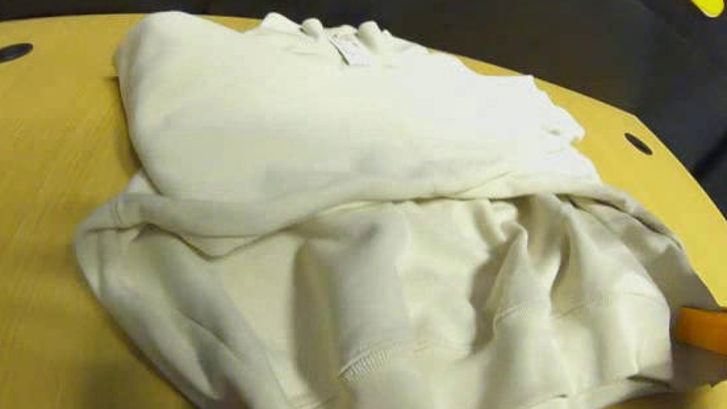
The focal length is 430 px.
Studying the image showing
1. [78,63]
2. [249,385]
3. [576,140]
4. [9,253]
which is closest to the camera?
[249,385]

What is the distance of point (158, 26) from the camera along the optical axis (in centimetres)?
26.2

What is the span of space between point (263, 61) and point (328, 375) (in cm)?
25.6

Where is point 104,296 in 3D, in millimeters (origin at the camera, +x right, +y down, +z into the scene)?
(-115, 46, 158)

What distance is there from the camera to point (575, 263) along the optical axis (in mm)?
229

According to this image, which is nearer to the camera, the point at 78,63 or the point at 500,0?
the point at 78,63

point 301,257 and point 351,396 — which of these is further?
point 301,257

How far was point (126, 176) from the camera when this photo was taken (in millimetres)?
222

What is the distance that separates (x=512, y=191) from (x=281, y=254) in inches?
6.85

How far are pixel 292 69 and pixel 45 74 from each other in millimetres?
225

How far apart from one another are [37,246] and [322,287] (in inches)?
6.13

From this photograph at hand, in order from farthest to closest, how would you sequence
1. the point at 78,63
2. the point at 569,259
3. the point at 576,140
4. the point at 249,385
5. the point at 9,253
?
the point at 576,140
the point at 78,63
the point at 569,259
the point at 9,253
the point at 249,385

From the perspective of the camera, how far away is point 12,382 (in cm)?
11.9

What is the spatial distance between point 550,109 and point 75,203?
496 millimetres

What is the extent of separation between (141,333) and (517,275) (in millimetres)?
187

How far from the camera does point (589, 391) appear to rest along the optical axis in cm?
18.1

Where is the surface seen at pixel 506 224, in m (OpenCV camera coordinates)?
(0.095, 0.013, 0.266)

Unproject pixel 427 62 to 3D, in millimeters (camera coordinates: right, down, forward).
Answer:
(82, -192, 476)

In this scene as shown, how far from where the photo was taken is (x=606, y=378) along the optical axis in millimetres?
184

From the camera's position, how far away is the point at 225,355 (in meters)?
0.147

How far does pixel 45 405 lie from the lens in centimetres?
11.8

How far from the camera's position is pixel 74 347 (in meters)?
0.143

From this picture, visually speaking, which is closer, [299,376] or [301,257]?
[299,376]
